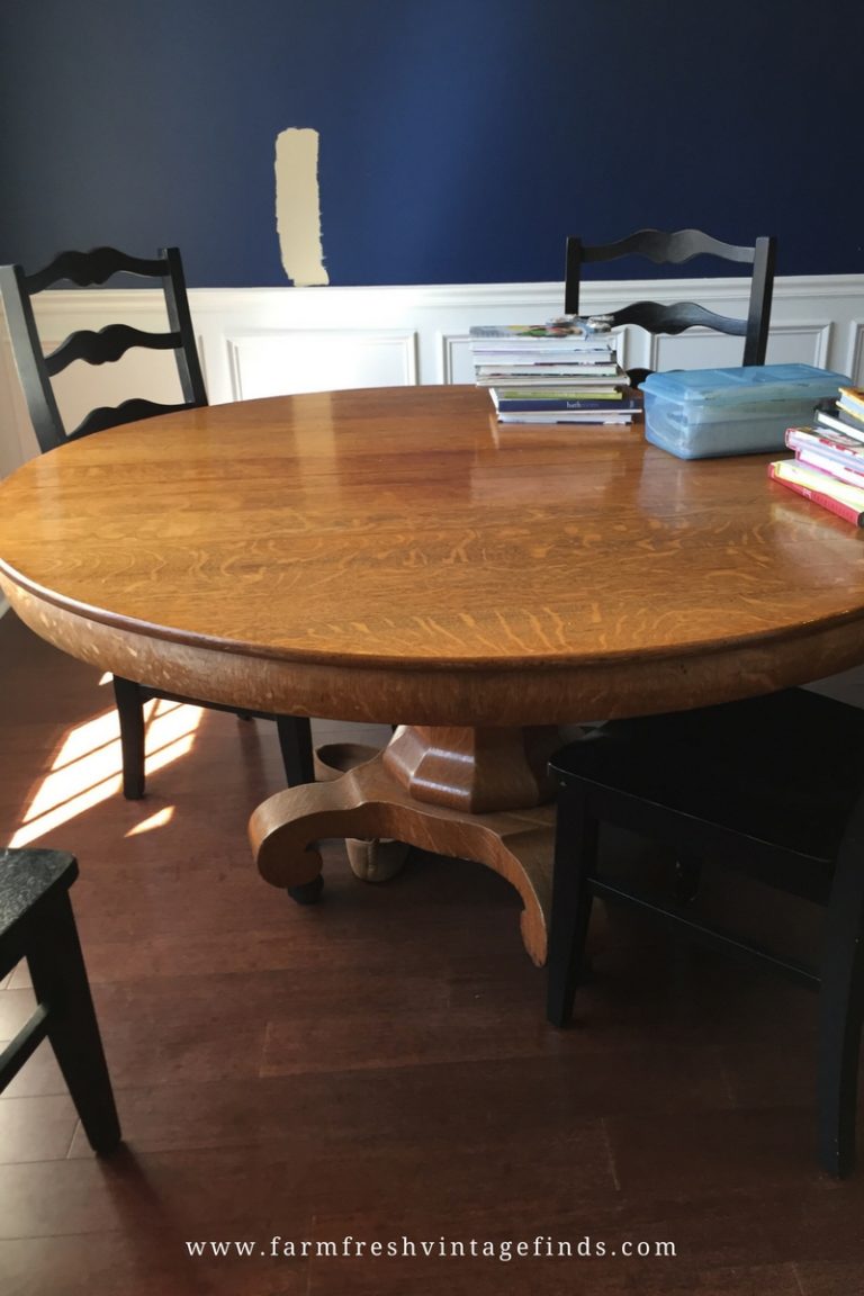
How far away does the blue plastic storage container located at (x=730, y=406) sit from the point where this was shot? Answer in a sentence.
From where the picture was taken, the blue plastic storage container located at (x=730, y=406) is about 2.26 metres away.
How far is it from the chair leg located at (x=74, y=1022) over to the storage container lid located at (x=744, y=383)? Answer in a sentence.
The estimated distance from the storage container lid located at (x=744, y=383) to the chair leg located at (x=74, y=1022) is 1.38 metres.
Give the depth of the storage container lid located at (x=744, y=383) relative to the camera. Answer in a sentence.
Relative to the camera, the storage container lid located at (x=744, y=383) sits at a depth of 2.28 metres.
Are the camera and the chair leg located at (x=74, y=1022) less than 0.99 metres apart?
No.
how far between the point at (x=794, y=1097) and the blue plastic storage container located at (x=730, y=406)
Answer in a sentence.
The Euclidean distance from the point at (x=794, y=1097) to the blue plastic storage container located at (x=730, y=406) measures 1.06 metres.
